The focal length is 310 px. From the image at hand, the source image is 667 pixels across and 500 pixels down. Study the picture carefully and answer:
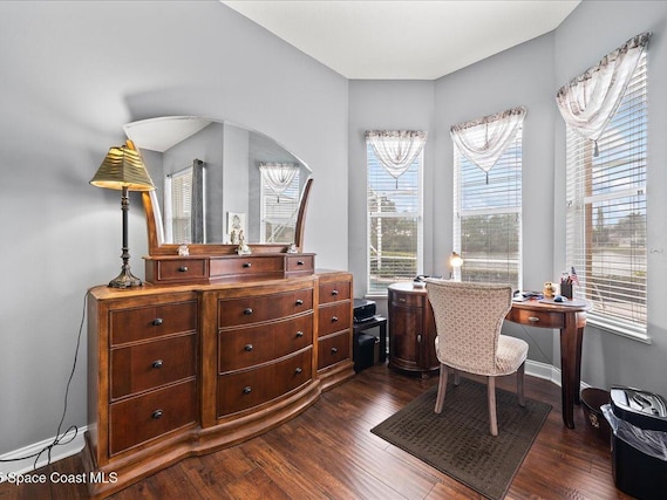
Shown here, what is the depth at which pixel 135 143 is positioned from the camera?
6.73ft

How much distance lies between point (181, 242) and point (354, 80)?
2.88 metres

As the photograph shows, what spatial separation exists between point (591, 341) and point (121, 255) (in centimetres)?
359

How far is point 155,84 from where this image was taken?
2211mm

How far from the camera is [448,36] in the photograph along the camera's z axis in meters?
2.96

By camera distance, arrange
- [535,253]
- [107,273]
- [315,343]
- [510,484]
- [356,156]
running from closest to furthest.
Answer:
[510,484]
[107,273]
[315,343]
[535,253]
[356,156]

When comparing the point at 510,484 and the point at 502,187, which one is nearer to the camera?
the point at 510,484

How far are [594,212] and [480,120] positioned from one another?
1.46m

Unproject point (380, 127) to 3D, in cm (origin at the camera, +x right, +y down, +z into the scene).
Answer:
(57, -149, 375)

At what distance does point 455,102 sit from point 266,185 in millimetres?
2454

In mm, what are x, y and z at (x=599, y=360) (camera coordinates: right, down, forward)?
(2123, 879, 2469)

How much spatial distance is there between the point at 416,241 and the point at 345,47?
7.40 feet

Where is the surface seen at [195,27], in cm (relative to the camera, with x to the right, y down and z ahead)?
(-107, -173, 240)

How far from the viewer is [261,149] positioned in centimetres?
272

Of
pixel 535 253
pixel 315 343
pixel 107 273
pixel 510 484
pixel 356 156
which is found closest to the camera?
pixel 510 484

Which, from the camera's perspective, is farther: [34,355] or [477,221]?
[477,221]

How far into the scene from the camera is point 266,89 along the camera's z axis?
115 inches

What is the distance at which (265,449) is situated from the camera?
76.4 inches

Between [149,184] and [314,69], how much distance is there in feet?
7.70

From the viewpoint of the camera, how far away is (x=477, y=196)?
11.4ft

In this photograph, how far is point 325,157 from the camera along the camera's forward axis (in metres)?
3.53

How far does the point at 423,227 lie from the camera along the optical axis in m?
3.79

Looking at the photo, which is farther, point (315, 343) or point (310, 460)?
point (315, 343)
